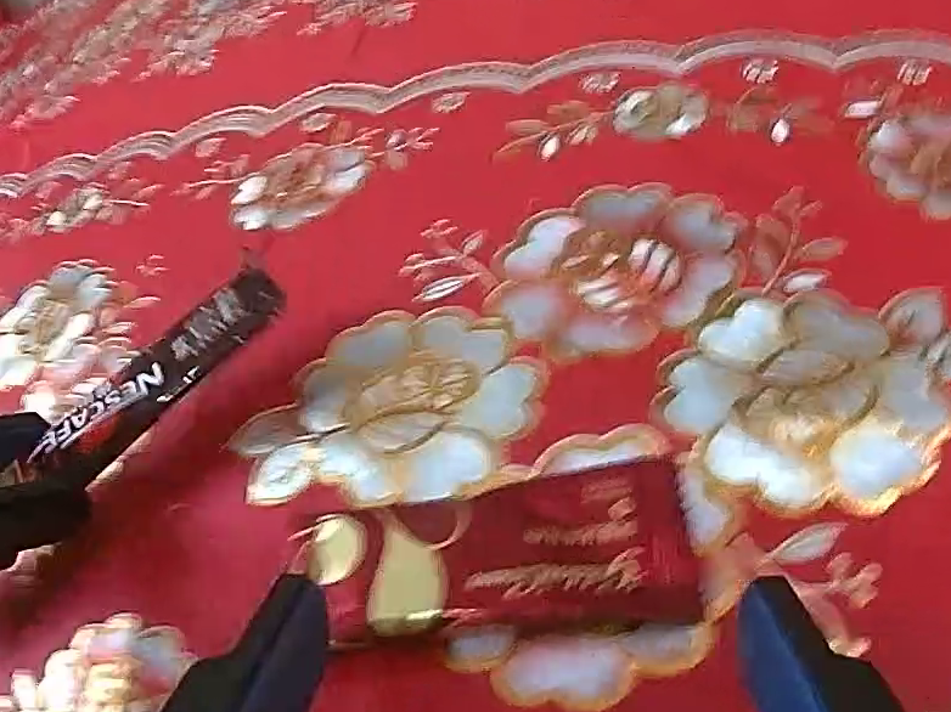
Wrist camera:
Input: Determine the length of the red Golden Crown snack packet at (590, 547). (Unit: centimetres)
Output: 7.8 cm
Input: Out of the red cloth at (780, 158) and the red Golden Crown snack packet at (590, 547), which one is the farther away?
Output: the red cloth
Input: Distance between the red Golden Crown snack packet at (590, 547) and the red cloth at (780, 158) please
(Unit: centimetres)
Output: 12.0 cm
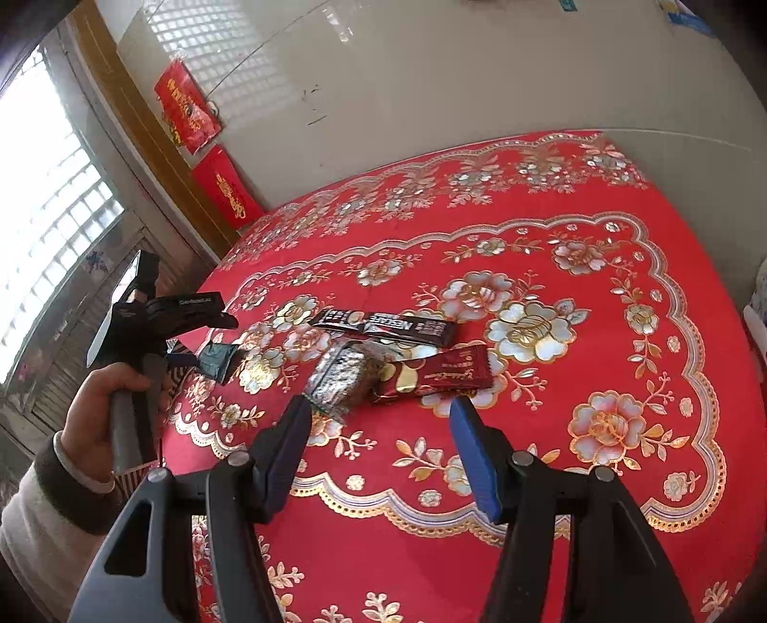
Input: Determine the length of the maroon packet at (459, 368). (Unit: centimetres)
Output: 7.4 cm
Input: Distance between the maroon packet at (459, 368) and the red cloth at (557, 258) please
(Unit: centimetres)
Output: 13.1 cm
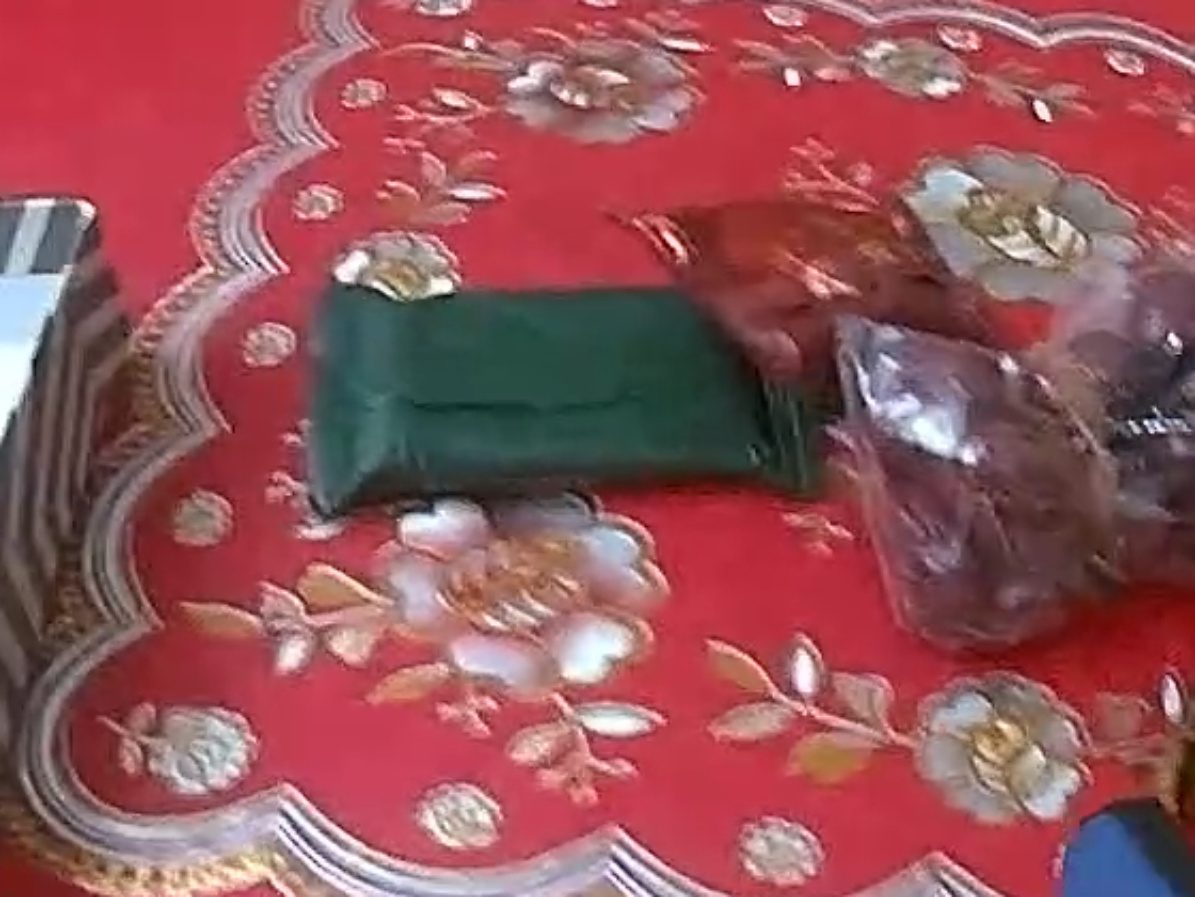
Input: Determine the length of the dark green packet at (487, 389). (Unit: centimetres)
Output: 9.1 cm
